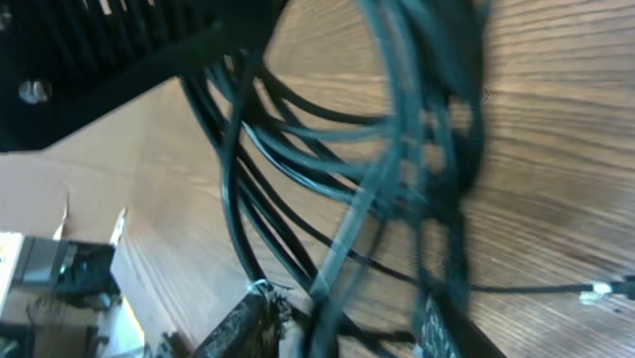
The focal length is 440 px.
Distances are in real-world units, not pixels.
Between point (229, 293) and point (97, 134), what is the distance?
0.53 meters

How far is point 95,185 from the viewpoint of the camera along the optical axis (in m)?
0.91

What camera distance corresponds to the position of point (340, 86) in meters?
0.44

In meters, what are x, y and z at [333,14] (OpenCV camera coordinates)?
(0.019, -0.183, 0.479)

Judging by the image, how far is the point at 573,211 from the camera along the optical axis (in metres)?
0.24

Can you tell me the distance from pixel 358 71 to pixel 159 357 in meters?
0.45

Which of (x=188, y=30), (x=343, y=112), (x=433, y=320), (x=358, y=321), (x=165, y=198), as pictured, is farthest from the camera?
(x=165, y=198)

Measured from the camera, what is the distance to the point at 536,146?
0.26 meters

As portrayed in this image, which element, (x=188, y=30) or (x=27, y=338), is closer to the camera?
(x=188, y=30)

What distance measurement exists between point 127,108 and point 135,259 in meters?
0.30

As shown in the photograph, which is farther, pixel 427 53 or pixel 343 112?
pixel 343 112

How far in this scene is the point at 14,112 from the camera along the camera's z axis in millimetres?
116

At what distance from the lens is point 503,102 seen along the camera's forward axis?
28.7cm

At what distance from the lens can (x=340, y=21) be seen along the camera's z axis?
465mm

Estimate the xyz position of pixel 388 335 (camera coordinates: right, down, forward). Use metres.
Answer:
(0.053, 0.115, 0.329)

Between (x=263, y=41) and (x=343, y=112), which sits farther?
(x=343, y=112)

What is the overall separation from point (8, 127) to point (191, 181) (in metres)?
0.59

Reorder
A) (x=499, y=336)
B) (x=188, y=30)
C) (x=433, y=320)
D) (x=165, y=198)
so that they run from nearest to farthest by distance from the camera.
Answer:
(x=433, y=320) → (x=188, y=30) → (x=499, y=336) → (x=165, y=198)

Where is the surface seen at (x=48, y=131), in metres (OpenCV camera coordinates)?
(-0.071, -0.013, 0.123)

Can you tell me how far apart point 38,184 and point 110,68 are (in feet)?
2.83

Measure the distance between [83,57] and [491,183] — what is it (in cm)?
24.5

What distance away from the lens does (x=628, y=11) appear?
0.23m

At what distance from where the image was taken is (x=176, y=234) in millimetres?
702
